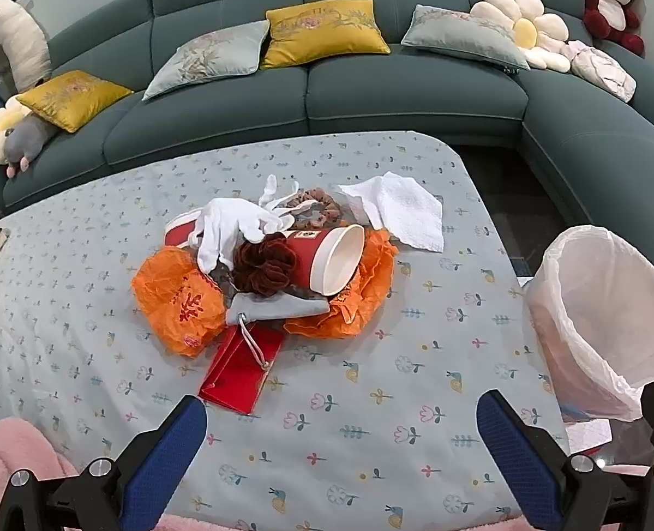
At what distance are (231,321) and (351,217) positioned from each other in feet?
0.70

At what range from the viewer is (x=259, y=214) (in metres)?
0.39

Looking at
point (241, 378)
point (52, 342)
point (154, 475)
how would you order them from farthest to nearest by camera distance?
1. point (52, 342)
2. point (241, 378)
3. point (154, 475)

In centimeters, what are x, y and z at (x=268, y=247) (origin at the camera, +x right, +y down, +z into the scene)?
(-5.8, -1.8, 33.0)

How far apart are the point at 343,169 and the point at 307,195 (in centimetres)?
9.9

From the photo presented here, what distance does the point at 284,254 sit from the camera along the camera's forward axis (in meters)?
0.33

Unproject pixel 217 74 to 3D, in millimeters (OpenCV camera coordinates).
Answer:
(-363, -640, 944)

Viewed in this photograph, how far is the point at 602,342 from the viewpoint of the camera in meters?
0.41

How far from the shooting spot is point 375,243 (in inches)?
13.93

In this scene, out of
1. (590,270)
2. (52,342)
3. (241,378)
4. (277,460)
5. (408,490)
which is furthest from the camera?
(590,270)

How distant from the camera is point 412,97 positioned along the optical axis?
0.88m

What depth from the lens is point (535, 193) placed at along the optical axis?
1.10 m

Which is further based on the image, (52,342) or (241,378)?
(52,342)

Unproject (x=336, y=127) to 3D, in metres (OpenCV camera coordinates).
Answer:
(0.026, -0.408, 0.935)

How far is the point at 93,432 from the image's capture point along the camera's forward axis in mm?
268

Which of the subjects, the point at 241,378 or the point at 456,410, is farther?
the point at 241,378

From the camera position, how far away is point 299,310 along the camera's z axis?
30.3cm

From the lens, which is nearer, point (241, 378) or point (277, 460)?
point (277, 460)

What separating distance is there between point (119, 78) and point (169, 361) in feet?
5.11

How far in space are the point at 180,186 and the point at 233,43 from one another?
2.567 feet

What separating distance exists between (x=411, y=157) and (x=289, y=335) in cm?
34.8

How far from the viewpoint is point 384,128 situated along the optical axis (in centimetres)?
94.1

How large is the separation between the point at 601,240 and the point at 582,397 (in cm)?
23.2
